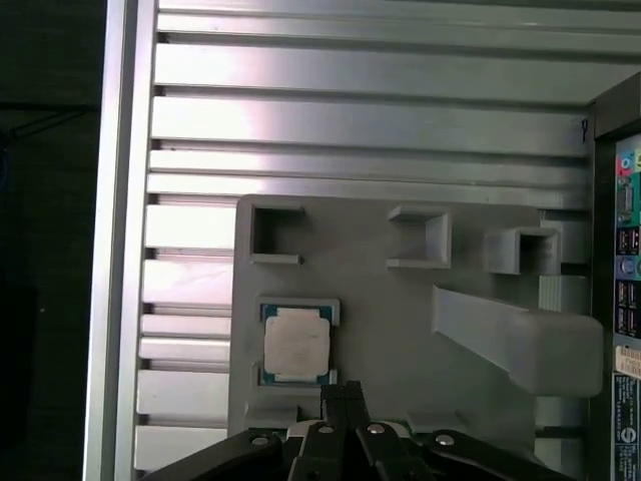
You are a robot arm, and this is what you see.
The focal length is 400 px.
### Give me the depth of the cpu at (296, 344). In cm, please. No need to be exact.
Looks like 26 centimetres.

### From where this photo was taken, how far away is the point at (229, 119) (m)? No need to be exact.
About 0.29 metres.

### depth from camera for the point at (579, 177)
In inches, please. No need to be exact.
Roughly 12 inches from the viewpoint.

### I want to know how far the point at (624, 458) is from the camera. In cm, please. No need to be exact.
Approximately 27 centimetres.

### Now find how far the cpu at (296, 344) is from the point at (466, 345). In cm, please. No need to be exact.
11 centimetres or so.

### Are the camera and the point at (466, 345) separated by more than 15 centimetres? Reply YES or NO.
YES

